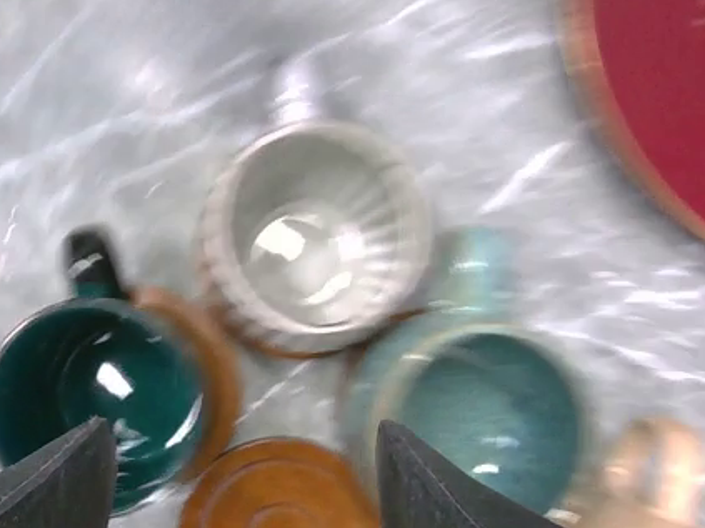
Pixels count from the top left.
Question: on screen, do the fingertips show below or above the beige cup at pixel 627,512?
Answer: The fingertips appear above the beige cup at pixel 627,512 in the frame.

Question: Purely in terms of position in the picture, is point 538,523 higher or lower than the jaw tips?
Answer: Point 538,523 is lower in the picture.

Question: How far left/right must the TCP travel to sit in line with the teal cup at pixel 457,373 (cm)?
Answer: It's 9.1 cm to the right.

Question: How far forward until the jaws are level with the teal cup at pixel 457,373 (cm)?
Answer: The teal cup at pixel 457,373: 10.4 cm.

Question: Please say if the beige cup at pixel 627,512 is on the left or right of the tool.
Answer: Confirmed: right.

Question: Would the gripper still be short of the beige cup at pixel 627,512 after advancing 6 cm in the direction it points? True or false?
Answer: false

